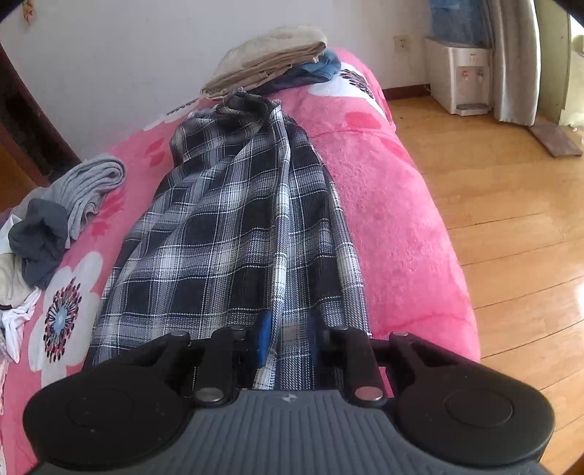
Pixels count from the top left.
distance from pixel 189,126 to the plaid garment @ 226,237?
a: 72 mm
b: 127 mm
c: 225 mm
c
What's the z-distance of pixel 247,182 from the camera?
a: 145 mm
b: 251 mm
b
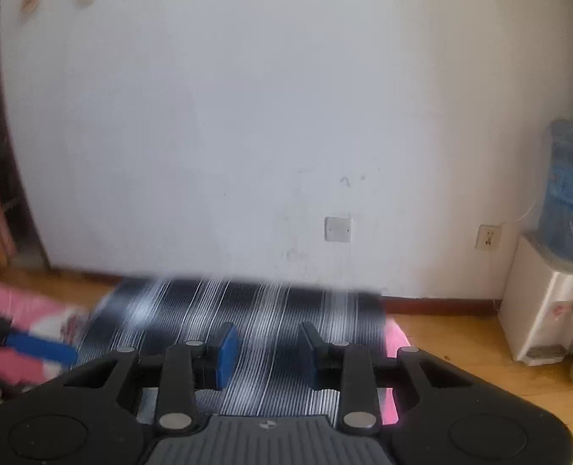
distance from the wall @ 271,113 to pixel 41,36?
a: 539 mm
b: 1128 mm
b
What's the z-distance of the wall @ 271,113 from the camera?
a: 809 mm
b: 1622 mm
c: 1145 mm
a
